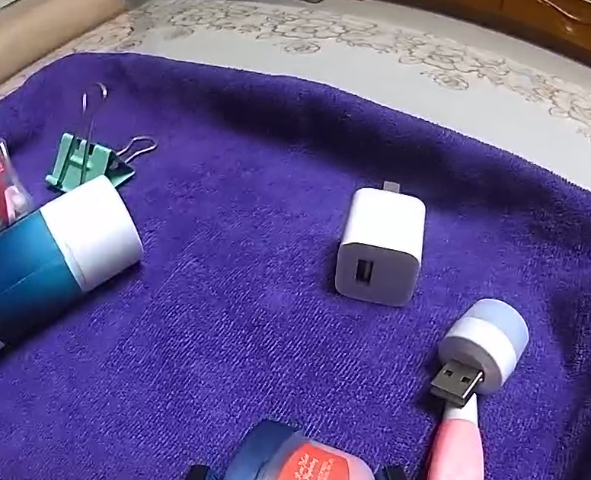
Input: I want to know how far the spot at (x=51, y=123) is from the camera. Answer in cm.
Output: 24.5 cm
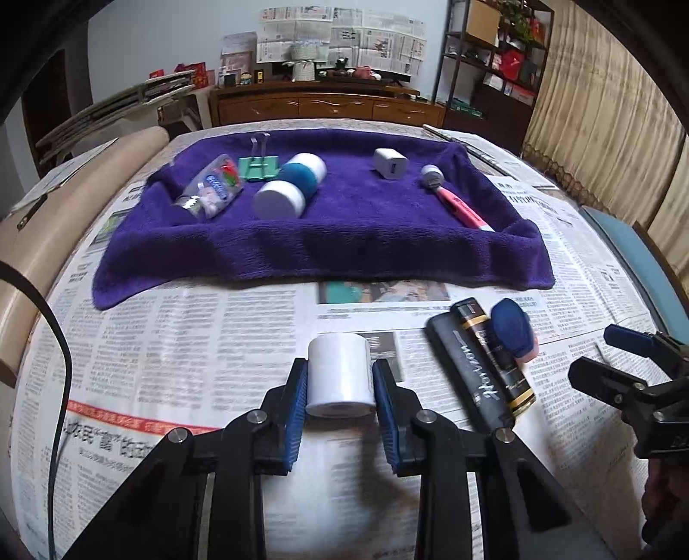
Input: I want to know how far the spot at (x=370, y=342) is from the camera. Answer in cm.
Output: 14.2 cm
